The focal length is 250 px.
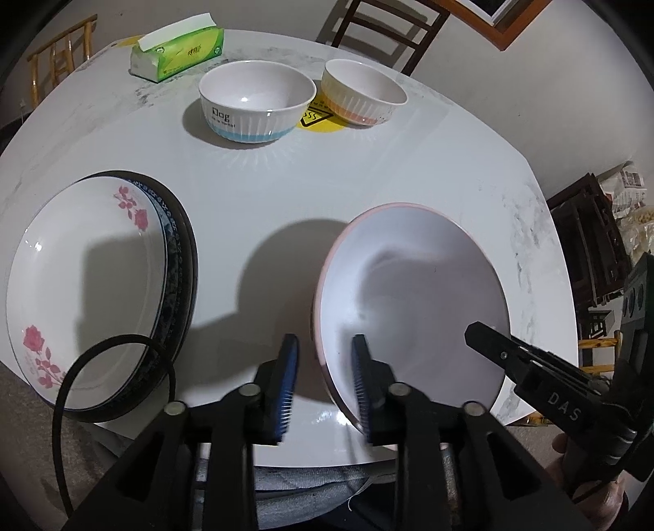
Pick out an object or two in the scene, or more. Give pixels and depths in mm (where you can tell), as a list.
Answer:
- yellow sticker [321,121]: 271 mm
- blue-banded bowl [256,102]: 235 mm
- orange-banded bowl [362,92]
- green tissue pack [177,51]

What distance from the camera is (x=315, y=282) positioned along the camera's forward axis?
20.2 centimetres

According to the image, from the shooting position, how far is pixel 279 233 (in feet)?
0.673

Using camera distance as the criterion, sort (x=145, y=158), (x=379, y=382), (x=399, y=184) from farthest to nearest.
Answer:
(x=399, y=184), (x=145, y=158), (x=379, y=382)

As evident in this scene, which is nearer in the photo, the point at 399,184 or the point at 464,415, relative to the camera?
the point at 464,415

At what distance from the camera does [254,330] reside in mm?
175

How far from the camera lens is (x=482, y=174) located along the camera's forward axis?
368 mm

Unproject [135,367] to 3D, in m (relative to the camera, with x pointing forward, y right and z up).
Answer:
(0.105, -0.107, -0.051)

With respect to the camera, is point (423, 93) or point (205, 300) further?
point (423, 93)

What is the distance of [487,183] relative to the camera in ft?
1.198

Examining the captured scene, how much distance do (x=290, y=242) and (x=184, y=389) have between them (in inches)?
5.64

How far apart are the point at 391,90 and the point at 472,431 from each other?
0.379 m

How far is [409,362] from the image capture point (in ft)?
0.621

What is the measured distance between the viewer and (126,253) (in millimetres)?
149

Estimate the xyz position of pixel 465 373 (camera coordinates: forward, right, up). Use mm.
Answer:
(156, 104, -71)

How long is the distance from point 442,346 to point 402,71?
111.8cm

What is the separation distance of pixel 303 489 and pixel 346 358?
0.133m

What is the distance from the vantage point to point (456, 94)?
88.4cm
